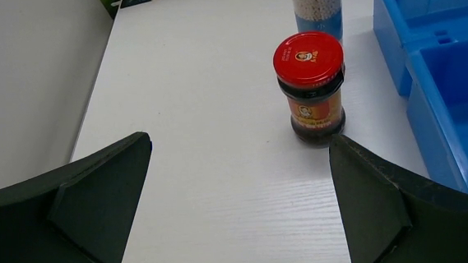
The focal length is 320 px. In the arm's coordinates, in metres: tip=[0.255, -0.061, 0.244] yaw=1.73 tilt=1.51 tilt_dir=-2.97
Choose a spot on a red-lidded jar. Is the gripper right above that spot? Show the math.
Red-lidded jar: at (309, 67)
Spot straight below the gripper: (295, 248)
Error right in the picture ≈ 0.038 m
Error up in the picture ≈ 0.127 m
Picture right, in the arm's axes = (cos(yaw), sin(yaw)) = (cos(1.73), sin(1.73)) = (-0.159, 0.987)
Picture up, in the arm's axes = (-sin(yaw), cos(yaw)) = (-0.987, -0.159)
Move = error right × picture right + error up × picture up = 0.038 × (-0.159, 0.987) + 0.127 × (-0.987, -0.159) = (-0.131, 0.017) m
New position = tip + move = (0.255, -0.061) + (-0.131, 0.017) = (0.124, -0.044) m
Distance to move = √((-0.131)² + 0.017²) = 0.132 m
Lined up (within 0.02 m)? 0.132 ≥ 0.02, so no
